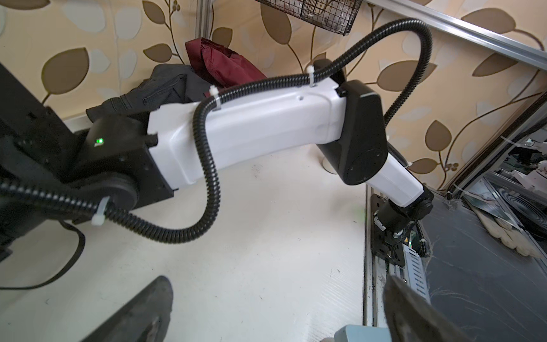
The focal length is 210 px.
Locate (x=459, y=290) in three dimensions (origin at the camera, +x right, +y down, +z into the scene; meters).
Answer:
(0.395, 0.235, 0.445)

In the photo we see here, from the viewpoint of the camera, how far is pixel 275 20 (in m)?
0.684

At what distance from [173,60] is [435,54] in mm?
802

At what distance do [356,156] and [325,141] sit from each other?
41 mm

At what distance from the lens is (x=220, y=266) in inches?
13.60

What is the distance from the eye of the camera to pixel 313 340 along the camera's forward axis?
0.306 meters

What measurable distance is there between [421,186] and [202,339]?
418 mm

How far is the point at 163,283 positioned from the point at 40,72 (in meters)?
0.589

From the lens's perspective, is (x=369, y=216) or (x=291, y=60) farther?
(x=291, y=60)

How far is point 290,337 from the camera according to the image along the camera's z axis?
0.986 feet

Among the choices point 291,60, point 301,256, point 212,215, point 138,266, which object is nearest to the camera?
point 212,215

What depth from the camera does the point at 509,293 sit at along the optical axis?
47.6cm

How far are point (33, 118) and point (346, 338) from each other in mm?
363

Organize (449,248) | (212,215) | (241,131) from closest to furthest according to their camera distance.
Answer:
(212,215), (241,131), (449,248)

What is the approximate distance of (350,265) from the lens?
0.413 meters

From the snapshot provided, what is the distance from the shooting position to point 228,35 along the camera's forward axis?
0.763 metres

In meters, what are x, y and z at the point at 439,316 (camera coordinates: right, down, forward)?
(0.055, 0.045, 0.070)

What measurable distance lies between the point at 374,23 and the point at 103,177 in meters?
0.721

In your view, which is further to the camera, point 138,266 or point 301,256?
point 301,256

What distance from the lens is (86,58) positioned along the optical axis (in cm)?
49.1

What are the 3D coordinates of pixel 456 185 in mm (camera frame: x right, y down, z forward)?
(617, 44, 701)

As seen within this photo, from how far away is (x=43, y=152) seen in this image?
0.164 metres
